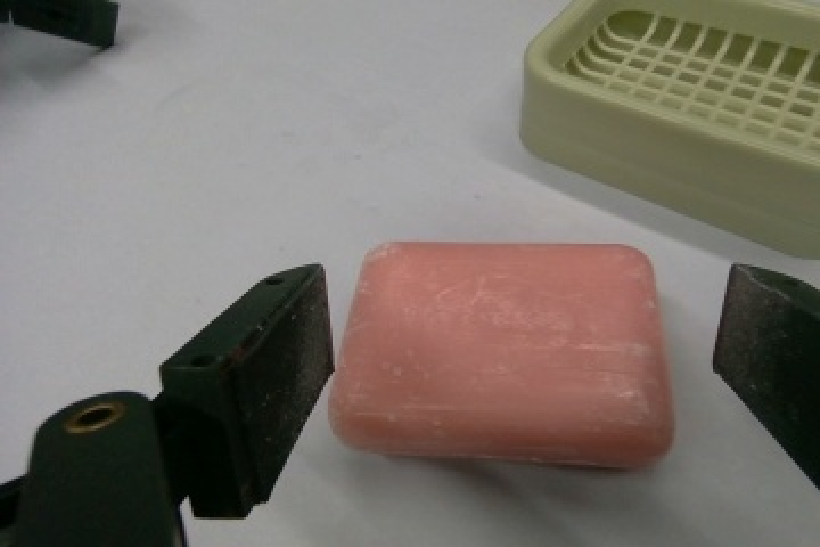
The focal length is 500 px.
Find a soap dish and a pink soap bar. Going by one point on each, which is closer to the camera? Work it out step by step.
Soap dish: at (745, 108), depth ≈ 17.0 cm
Pink soap bar: at (504, 358), depth ≈ 11.1 cm
Compare the depths: 11.1 < 17.0
Closer to the camera: pink soap bar
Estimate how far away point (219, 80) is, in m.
0.23
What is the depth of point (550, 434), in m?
0.10
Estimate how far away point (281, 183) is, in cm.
19.0
